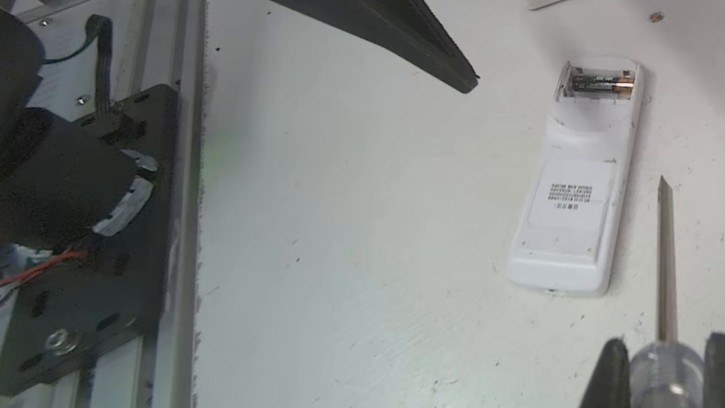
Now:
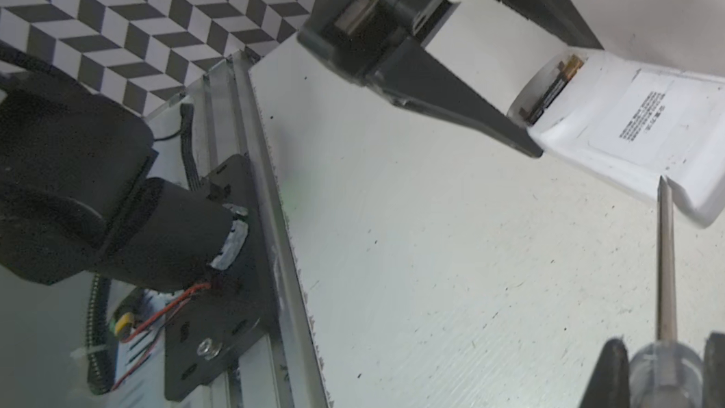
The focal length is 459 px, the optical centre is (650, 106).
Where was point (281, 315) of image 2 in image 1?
[163, 316]
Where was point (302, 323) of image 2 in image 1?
[186, 335]
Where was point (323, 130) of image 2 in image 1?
[273, 87]
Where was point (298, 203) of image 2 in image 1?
[222, 173]
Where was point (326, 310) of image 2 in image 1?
[220, 330]
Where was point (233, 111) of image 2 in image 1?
[177, 25]
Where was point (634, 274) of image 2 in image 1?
out of view
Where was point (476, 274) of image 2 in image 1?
[406, 347]
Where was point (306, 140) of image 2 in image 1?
[251, 93]
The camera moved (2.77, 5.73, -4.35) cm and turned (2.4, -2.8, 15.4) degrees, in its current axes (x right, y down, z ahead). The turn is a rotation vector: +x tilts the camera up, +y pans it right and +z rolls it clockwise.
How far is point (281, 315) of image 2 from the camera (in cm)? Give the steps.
Same point in image 1: (163, 316)
Lens distortion: small, but non-square pixels can throw off triangulation
Depth by eye ≈ 30.6 cm
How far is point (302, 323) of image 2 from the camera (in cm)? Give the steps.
Same point in image 1: (186, 335)
Lens distortion: small, but non-square pixels can throw off triangulation
Depth by eye ≈ 29.9 cm
